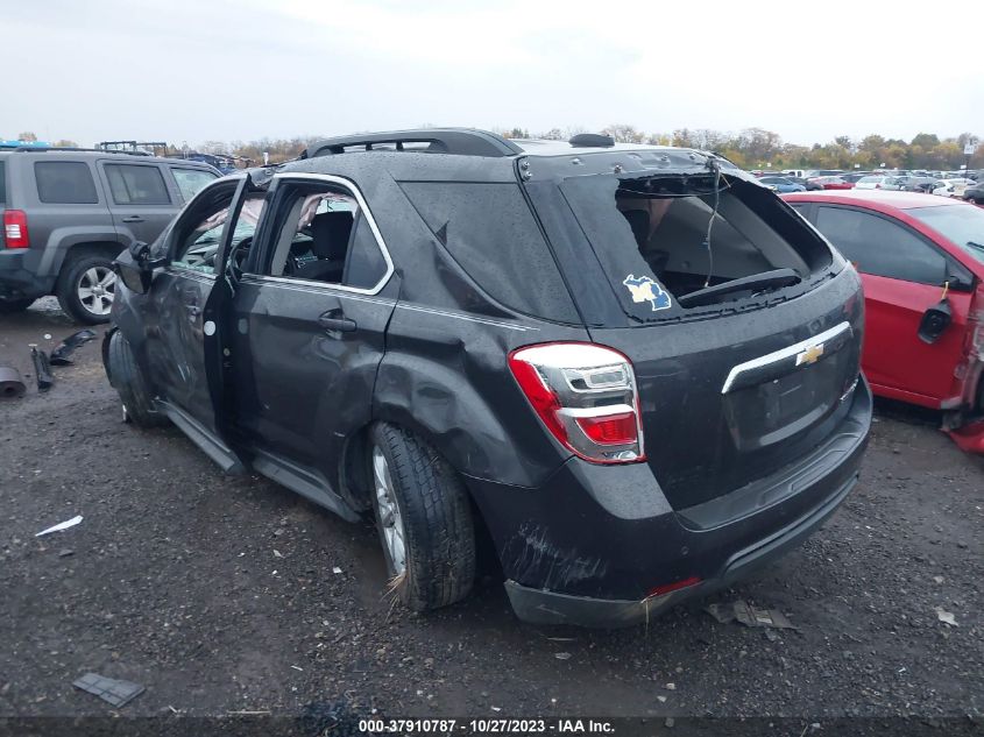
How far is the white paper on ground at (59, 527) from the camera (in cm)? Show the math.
Opposite edges: (36, 537), (83, 517)
Physical span ~ 25.3 cm
Apparent span = sqrt((83 - 36)**2 + (537 - 517)**2) = 51 px
Focal length ~ 790 px
Depth = focal length * physical span / apparent span = 790 * 25.3 / 51 = 391.9 cm
